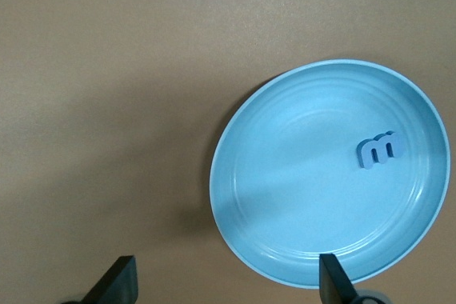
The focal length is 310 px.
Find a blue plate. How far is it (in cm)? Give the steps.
Position in the image: (331, 162)
Opposite edges: (210, 190), (449, 156)
Apparent span = √((449 − 210)² + (190 − 156)²) = 241 px
Physical span ≈ 19.4 cm
Distance from the camera = focal length × physical span ÷ apparent span = 310 × 19.4 ÷ 241 = 25.0 cm
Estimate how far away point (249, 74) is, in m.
0.244
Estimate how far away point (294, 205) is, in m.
0.272
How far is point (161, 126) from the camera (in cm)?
24.9
